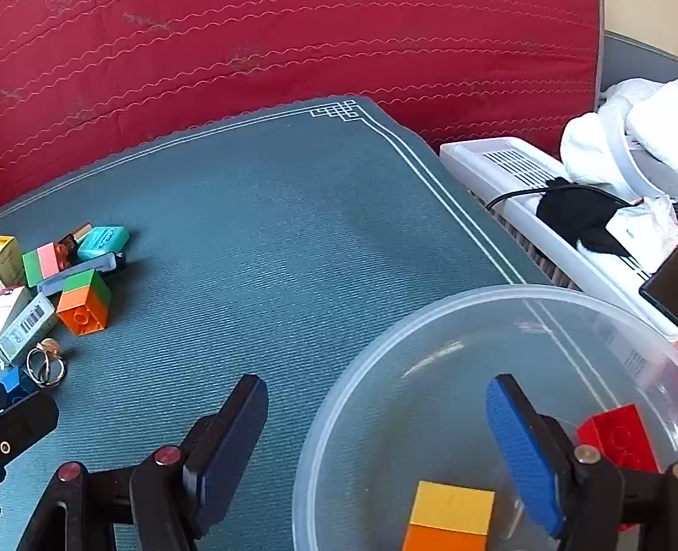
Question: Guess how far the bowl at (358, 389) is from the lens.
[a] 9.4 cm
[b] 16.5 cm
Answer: b

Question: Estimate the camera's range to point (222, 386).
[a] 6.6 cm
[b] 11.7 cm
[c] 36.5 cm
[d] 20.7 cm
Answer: d

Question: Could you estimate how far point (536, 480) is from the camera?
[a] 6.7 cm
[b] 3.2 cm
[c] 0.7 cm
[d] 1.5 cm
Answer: a

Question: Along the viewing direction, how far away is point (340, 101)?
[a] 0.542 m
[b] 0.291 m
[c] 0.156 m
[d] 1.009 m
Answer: a

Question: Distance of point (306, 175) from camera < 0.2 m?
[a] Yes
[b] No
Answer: b

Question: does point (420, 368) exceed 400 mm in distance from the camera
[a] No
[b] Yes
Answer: a

